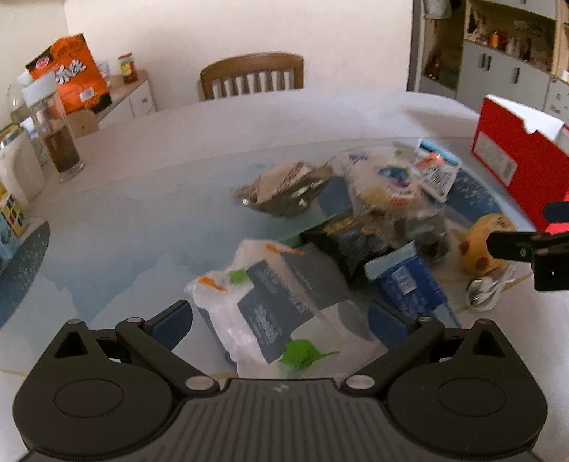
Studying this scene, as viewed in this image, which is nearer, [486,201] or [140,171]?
[486,201]

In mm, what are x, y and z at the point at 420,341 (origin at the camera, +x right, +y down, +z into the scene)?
(44, 35, 74)

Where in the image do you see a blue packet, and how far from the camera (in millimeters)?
(407, 282), 181 millimeters

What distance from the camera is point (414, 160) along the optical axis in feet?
1.150

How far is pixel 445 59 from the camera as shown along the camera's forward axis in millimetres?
2076

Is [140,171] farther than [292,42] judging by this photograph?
No

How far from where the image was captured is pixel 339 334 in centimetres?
13.8

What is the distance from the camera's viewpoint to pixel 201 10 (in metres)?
0.842

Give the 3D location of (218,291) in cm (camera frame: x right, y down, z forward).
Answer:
(-4.0, 3.6, 15.9)

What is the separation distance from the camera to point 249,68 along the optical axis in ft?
3.390

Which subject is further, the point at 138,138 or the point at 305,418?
the point at 138,138

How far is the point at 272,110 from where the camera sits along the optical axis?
50.8 cm

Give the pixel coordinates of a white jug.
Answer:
(16, 169)

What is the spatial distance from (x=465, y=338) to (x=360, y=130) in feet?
1.367

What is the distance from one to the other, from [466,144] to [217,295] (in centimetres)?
50.5

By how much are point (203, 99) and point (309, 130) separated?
940mm

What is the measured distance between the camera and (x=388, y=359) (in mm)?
67

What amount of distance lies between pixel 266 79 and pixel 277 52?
0.142m

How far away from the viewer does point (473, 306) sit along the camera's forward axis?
0.184 m
